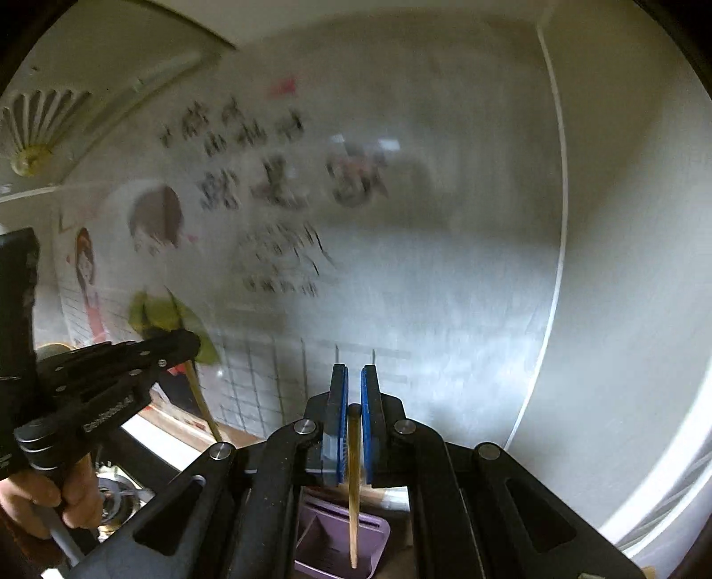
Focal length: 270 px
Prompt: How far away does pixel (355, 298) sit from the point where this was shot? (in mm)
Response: About 278mm from the camera.

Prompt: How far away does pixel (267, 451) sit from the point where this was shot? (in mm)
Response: About 65mm from the camera.

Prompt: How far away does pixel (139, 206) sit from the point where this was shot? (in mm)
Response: About 323mm from the camera.

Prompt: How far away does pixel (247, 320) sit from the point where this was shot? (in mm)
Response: About 323mm from the camera.

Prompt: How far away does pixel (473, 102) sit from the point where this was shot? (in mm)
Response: About 190mm from the camera.

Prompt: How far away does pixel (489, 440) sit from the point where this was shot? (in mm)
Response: About 290mm from the camera.

